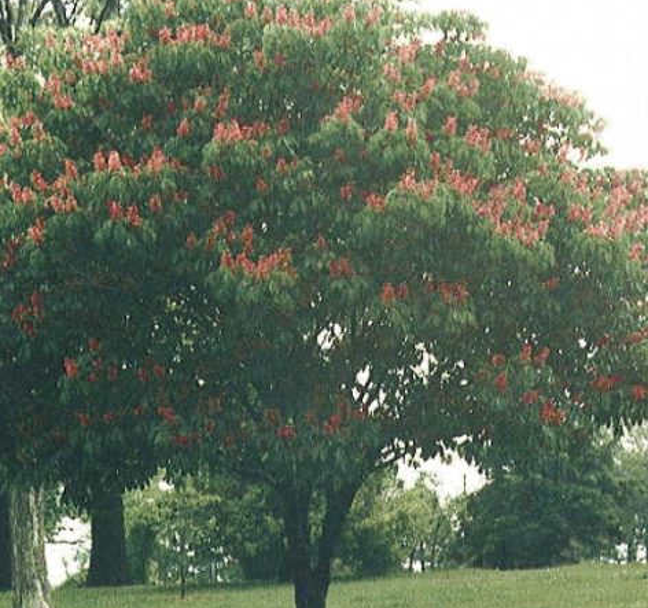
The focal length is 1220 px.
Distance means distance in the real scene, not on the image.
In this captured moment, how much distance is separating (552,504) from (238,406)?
37.5 m

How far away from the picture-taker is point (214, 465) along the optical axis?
1420 centimetres

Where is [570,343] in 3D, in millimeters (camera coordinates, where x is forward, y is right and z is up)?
(14413, 2893, -468)

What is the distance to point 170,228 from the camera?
1322 cm

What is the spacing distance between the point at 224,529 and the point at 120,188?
85.5 ft

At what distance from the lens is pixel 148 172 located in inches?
517

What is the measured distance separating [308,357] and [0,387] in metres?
3.70

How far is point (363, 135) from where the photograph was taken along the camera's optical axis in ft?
44.3

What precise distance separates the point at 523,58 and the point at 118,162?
542 cm

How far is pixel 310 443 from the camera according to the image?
13.2 meters

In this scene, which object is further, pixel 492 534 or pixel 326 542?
pixel 492 534

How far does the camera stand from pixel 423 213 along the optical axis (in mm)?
12310

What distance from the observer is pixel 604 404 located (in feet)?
46.5

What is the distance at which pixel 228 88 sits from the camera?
14162 mm

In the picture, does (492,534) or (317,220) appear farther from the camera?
(492,534)

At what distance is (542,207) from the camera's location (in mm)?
13776

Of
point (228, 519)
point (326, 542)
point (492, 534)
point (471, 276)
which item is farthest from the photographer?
point (492, 534)

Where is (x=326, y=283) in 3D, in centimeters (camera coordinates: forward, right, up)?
(1287, 2, 22)

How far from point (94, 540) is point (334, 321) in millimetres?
26438

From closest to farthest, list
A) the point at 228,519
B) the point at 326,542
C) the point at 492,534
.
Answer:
the point at 326,542 < the point at 228,519 < the point at 492,534

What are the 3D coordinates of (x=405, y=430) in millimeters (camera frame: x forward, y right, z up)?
(14449, 966, -1495)

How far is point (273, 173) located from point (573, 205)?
343cm

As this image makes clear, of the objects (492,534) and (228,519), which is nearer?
(228,519)
